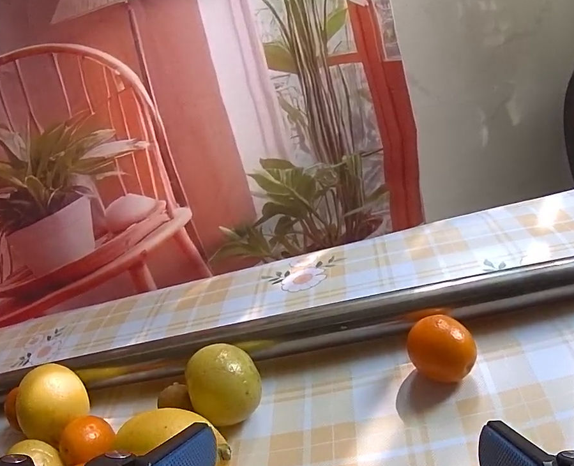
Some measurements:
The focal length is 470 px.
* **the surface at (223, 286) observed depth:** 43.4 centimetres
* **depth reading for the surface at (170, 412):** 22.2 centimetres
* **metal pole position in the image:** (304, 316)
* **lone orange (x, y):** (441, 349)
